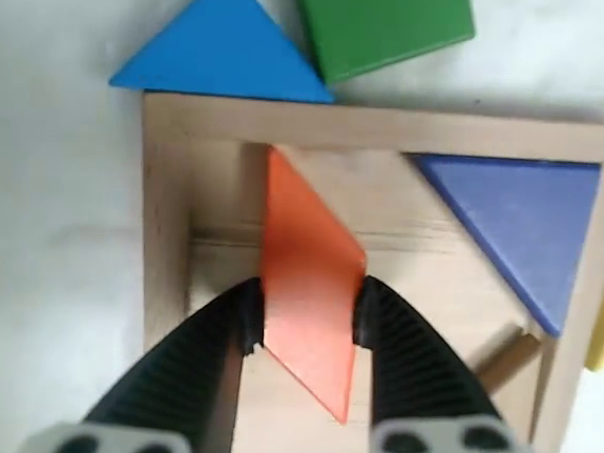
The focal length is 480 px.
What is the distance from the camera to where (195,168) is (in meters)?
0.118

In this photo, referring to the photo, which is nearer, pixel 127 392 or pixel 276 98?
pixel 127 392

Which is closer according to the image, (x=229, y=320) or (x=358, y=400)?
(x=229, y=320)

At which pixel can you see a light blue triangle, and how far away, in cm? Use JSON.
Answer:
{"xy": [221, 53], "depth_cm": 10.3}

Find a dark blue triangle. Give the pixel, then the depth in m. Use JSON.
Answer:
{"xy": [518, 226], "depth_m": 0.131}

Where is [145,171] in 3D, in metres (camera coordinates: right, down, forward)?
(-0.036, -0.012, 0.108)

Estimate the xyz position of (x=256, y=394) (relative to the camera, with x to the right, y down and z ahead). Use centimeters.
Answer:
(-1.3, 4.9, 13.9)

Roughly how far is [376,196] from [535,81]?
0.167 ft

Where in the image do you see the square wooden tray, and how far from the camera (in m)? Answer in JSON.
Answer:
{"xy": [167, 237], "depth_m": 0.116}

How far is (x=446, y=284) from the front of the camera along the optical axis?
0.461ft

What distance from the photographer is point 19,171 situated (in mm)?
108

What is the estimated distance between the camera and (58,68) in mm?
103

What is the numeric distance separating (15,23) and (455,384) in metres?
0.115

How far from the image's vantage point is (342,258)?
0.417 ft

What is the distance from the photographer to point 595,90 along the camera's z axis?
13.2 centimetres

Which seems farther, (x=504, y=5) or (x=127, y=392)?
(x=504, y=5)

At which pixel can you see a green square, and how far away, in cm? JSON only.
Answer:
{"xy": [382, 15], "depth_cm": 10.6}

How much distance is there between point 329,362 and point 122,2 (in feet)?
0.332

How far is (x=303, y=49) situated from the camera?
0.376 feet

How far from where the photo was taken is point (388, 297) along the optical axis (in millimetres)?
119

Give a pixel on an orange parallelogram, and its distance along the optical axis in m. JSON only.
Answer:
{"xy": [310, 279], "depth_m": 0.125}
